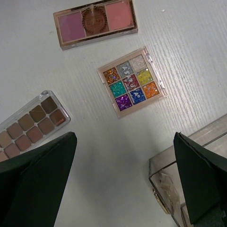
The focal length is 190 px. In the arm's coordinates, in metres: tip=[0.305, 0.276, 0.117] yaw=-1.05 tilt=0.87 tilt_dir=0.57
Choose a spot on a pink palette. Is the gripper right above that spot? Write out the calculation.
Pink palette: pixel (95, 22)
Where the gripper would land: (132, 127)
Gap right in the picture ≈ -0.049 m
Gap up in the picture ≈ 0.135 m
Picture right, in the arm's axes = (cos(yaw), sin(yaw)) = (cos(-1.05), sin(-1.05)) = (0.498, -0.867)
Picture up, in the arm's axes = (-sin(yaw), cos(yaw)) = (0.867, 0.498)
Move = gap right · picture right + gap up · picture up = -0.049 · (0.498, -0.867) + 0.135 · (0.867, 0.498) = (0.093, 0.110) m
New position = tip + move = (0.305, 0.276) + (0.093, 0.110) = (0.398, 0.386) m
Length of the move = √(0.093² + 0.110²) = 0.144 m
Lined up (within 0.02 m)? 0.144 ≥ 0.02, so no
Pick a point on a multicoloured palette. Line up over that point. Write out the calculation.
Multicoloured palette: pixel (131, 81)
Where the gripper would land: (132, 127)
Gap right in the picture ≈ -0.001 m
Gap up in the picture ≈ 0.059 m
Picture right, in the arm's axes = (cos(yaw), sin(yaw)) = (cos(-1.05), sin(-1.05)) = (0.498, -0.867)
Picture up, in the arm's axes = (-sin(yaw), cos(yaw)) = (0.867, 0.498)
Move = gap right · picture right + gap up · picture up = -0.001 · (0.498, -0.867) + 0.059 · (0.867, 0.498) = (0.051, 0.030) m
New position = tip + move = (0.305, 0.276) + (0.051, 0.030) = (0.356, 0.306) m
Length of the move = √(0.051² + 0.030²) = 0.059 m
Lined up to begin with (within 0.02 m)? 0.059 ≥ 0.02, so no
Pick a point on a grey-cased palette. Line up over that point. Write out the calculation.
Grey-cased palette: pixel (26, 127)
Where the gripper would land: (132, 127)
Gap right in the picture ≈ -0.147 m
Gap up in the picture ≈ -0.002 m
Picture right, in the arm's axes = (cos(yaw), sin(yaw)) = (cos(-1.05), sin(-1.05)) = (0.498, -0.867)
Picture up, in the arm's axes = (-sin(yaw), cos(yaw)) = (0.867, 0.498)
Move = gap right · picture right + gap up · picture up = -0.147 · (0.498, -0.867) + (-0.002) · (0.867, 0.498) = (-0.075, 0.126) m
New position = tip + move = (0.305, 0.276) + (-0.075, 0.126) = (0.230, 0.402) m
Length of the move = √((-0.075)² + 0.126²) = 0.147 m
Lined up to begin with (within 0.02 m)? 0.147 ≥ 0.02, so no
